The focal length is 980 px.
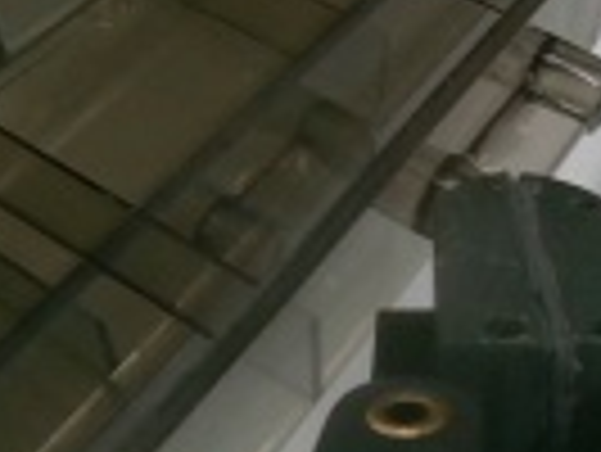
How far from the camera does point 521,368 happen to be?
3.06 inches

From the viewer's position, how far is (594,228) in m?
0.095

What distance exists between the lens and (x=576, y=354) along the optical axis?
0.251ft

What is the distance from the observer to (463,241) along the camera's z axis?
3.73 inches

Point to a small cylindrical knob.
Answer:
(571, 83)

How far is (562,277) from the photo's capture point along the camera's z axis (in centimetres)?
8.6

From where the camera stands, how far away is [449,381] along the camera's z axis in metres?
0.079

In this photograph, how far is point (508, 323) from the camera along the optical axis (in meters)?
0.081

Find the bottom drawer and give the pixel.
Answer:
[146, 246]

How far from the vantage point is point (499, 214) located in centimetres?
10.2
